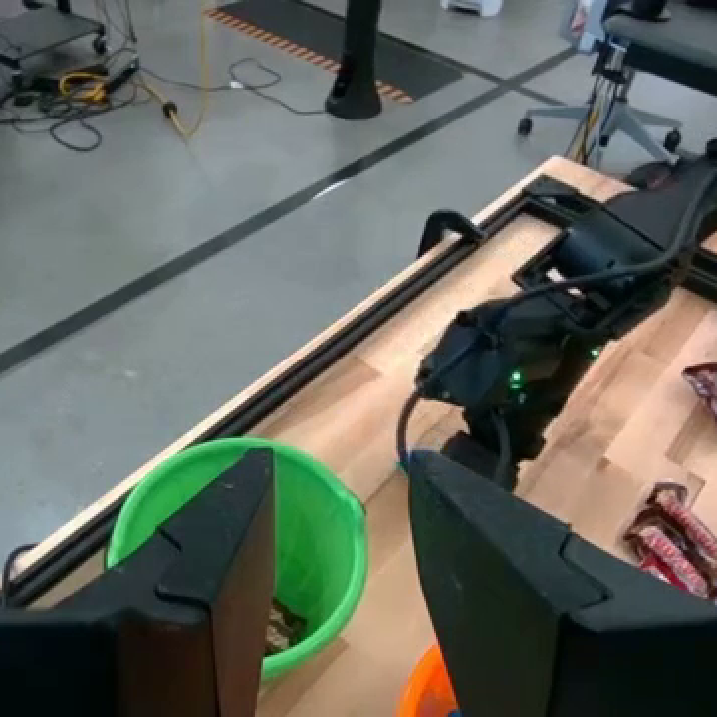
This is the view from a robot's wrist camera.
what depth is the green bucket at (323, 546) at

471 millimetres.

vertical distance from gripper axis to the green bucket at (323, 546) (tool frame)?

230 millimetres down.

